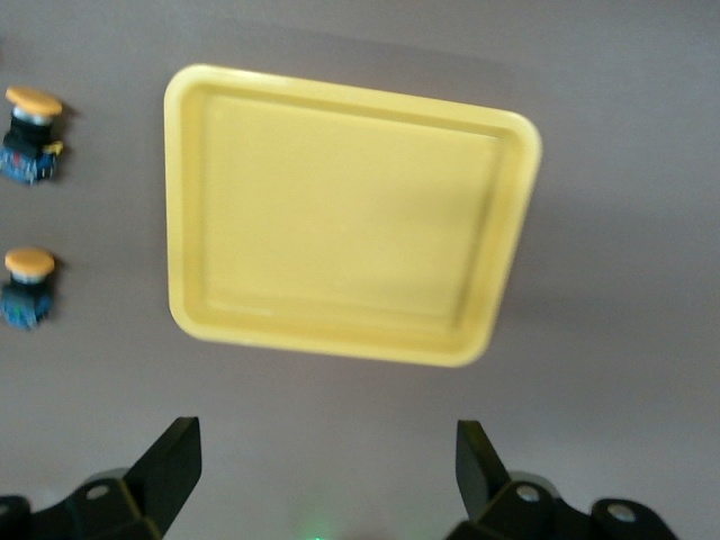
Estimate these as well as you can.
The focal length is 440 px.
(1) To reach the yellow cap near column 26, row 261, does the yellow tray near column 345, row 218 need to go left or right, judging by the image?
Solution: left
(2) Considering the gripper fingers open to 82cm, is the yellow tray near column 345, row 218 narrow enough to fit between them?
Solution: Yes
